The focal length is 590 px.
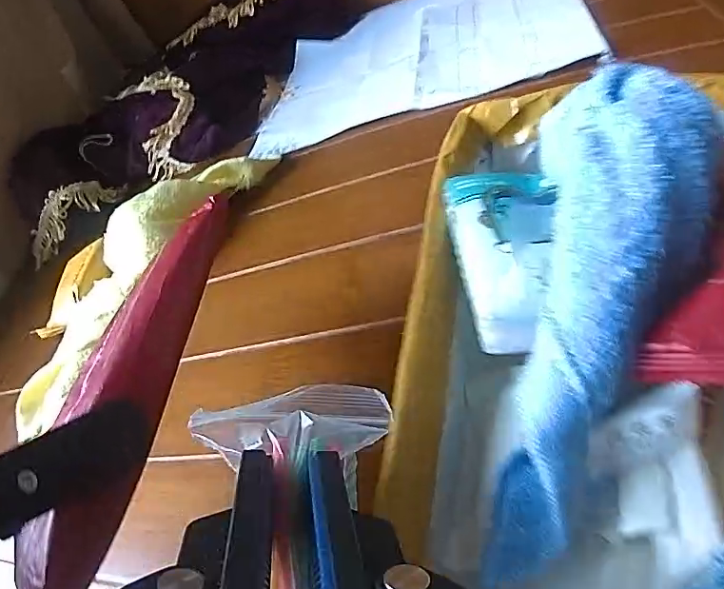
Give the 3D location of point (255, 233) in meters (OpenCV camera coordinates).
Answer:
(-0.068, -0.039, 0.372)

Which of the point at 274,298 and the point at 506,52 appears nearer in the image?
the point at 274,298

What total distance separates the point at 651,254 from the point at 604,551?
0.07 metres

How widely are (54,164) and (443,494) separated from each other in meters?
0.48

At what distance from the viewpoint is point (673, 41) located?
0.34 m

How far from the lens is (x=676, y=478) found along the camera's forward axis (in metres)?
0.13

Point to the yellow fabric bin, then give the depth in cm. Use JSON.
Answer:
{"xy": [423, 268], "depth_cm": 20.2}

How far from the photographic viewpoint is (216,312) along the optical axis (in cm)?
32.5

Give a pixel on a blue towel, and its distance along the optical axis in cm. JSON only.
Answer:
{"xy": [598, 249], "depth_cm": 12.8}

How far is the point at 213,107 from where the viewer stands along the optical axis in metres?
0.50

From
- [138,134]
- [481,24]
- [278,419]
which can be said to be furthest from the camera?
[138,134]

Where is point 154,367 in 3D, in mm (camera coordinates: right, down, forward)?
(-58, 21, 156)

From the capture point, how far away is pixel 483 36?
1.472 ft

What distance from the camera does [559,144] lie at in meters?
0.19

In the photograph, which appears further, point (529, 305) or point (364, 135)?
point (364, 135)

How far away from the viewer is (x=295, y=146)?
0.44 metres

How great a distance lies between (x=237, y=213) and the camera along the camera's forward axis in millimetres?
402

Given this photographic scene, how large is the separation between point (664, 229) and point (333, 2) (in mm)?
560

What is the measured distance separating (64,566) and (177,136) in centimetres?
44.1
